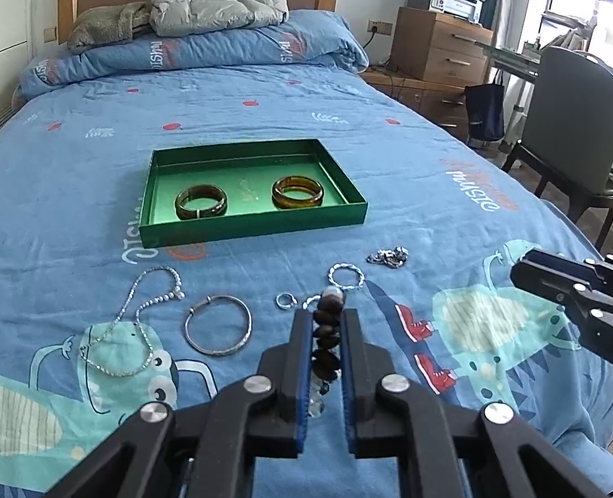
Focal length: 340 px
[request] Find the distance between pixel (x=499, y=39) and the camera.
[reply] 160.5cm
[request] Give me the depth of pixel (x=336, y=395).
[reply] 28.3cm
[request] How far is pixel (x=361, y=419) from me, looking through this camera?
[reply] 7.0cm
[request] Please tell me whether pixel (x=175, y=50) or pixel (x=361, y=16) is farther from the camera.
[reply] pixel (x=361, y=16)
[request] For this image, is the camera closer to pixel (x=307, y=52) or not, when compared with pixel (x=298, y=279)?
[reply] no
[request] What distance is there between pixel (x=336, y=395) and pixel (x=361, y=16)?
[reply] 209.8cm
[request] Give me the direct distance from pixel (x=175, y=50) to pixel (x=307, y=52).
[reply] 56.0cm
